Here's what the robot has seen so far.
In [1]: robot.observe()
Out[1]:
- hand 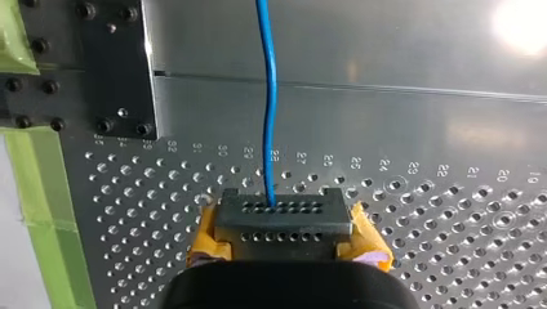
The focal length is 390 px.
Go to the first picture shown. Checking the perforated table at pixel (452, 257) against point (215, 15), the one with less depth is point (215, 15).
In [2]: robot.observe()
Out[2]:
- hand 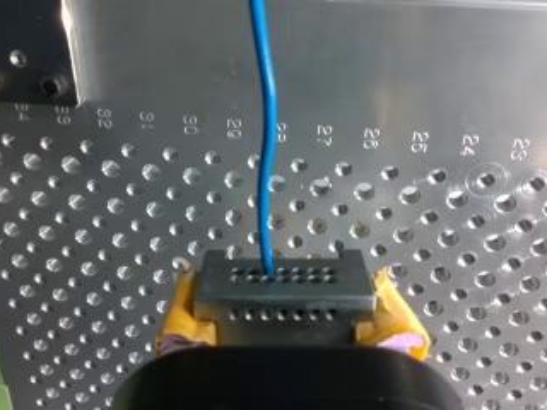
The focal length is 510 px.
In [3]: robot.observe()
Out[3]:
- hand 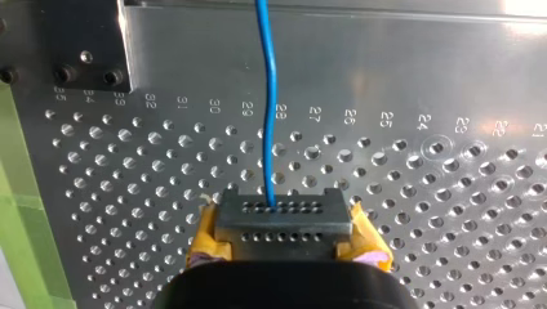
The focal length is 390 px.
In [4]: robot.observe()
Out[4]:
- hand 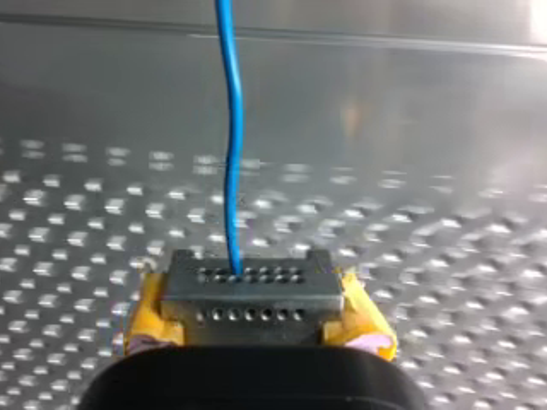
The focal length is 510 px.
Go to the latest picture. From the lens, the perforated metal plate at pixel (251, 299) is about 4.6 inches away.
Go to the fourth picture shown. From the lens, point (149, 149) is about 8.8 inches away.
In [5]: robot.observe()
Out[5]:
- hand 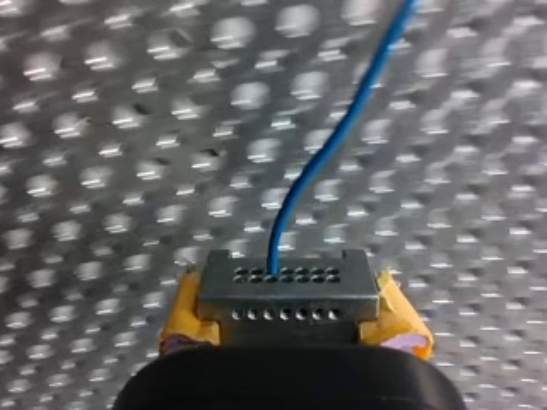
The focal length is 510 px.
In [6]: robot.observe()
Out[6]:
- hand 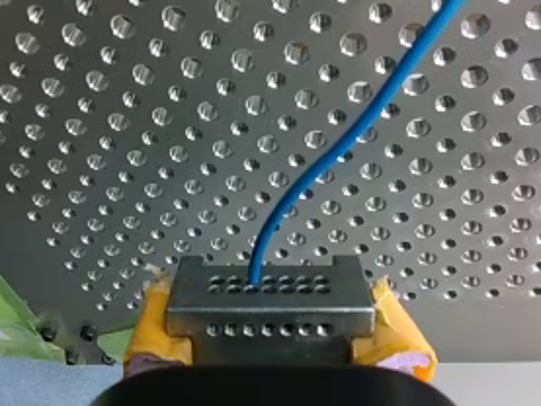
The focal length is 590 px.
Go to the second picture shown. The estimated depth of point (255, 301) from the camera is 4.7 inches.
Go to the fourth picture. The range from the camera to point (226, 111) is 8.4 inches.
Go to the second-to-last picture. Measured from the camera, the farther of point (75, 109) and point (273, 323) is point (75, 109).
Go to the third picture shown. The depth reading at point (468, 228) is 9.5 inches.
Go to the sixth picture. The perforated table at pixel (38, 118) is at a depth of 10.0 inches.
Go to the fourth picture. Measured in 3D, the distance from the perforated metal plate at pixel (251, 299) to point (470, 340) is 6.7 inches.
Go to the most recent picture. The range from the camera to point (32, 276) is 13.5 inches.
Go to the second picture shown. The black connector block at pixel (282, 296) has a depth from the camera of 4.7 inches.
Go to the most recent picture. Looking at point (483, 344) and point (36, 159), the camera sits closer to point (36, 159).
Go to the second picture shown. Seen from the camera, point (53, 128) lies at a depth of 9.5 inches.
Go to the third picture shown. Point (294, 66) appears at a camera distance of 8.4 inches.
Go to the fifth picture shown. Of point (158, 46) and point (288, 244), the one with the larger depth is point (288, 244).
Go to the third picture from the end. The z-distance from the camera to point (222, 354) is 3.2 inches.
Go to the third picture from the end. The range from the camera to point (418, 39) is 7.7 inches.
